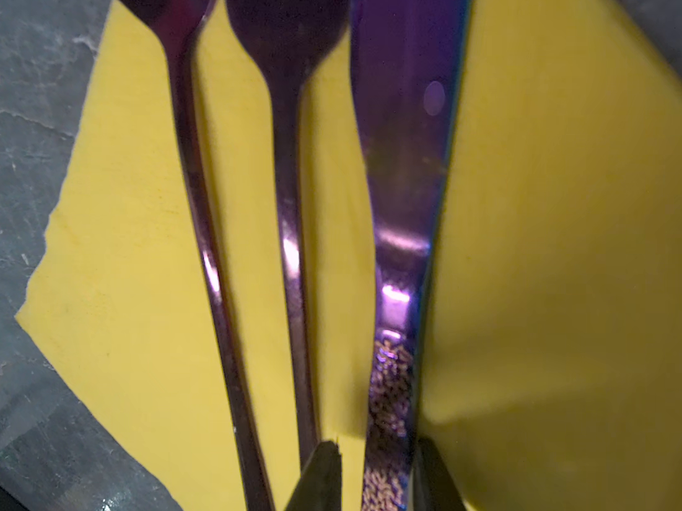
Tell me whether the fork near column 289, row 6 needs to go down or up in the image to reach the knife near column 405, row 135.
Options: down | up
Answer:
down
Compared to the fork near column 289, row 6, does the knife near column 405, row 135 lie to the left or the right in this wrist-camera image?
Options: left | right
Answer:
right
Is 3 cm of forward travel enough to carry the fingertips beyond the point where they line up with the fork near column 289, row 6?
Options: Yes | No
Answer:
Yes
